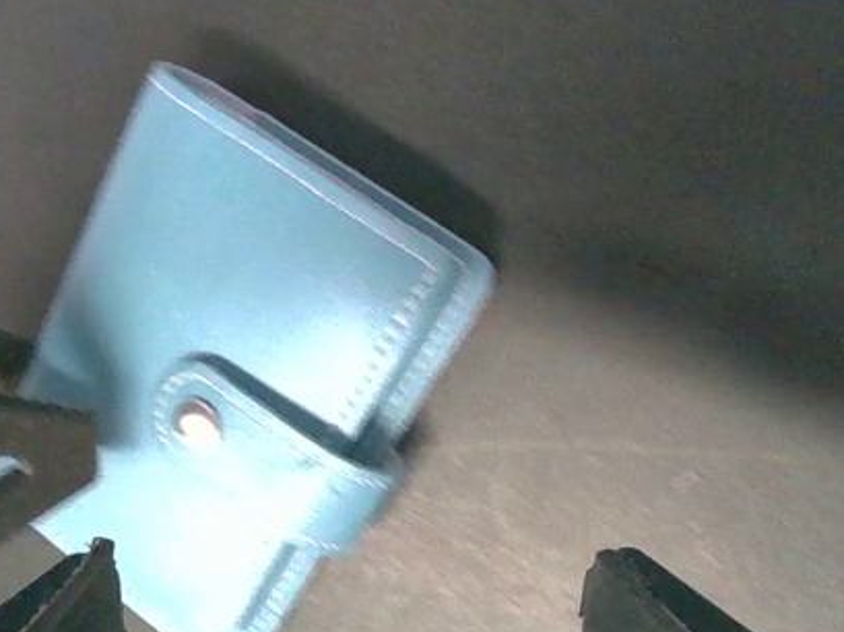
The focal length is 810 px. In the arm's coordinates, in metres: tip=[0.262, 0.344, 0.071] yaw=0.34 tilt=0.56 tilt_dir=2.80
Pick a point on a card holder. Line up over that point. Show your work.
Card holder: at (258, 319)
Spot straight below the gripper: (498, 457)
Gap right in the image ≈ -0.041 m
Gap up in the image ≈ 0.026 m
Image right, in the arm's axes = (cos(yaw), sin(yaw)) = (cos(0.34), sin(0.34)) = (0.943, 0.333)
Image up, in the arm's axes = (-sin(yaw), cos(yaw)) = (-0.333, 0.943)
Move = gap right * image right + gap up * image up = -0.041 * (0.943, 0.333) + 0.026 * (-0.333, 0.943) = (-0.047, 0.011) m
New position = tip + move = (0.262, 0.344) + (-0.047, 0.011) = (0.215, 0.355) m
Length of the move = sqrt((-0.047)^2 + 0.011^2) = 0.048 m
Lined up before moving (within 0.02 m)? 0.048 >= 0.02, so no
